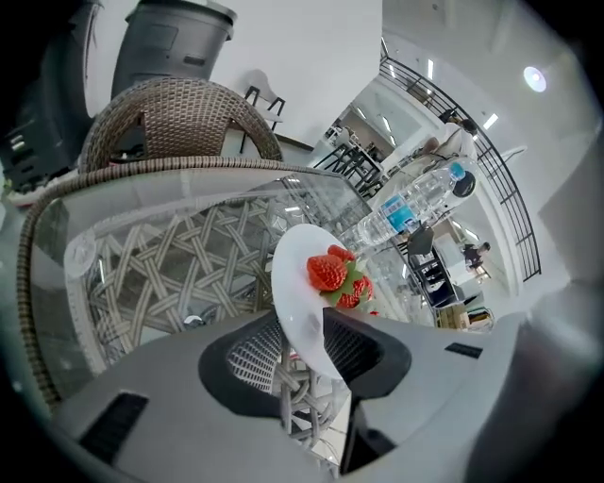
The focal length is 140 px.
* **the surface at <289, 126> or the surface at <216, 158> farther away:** The surface at <289, 126>.
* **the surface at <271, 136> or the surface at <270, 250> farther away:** The surface at <271, 136>.
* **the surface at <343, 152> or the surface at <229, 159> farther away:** The surface at <343, 152>.
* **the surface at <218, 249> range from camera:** 0.11m.
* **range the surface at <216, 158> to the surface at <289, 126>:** 2.26m.
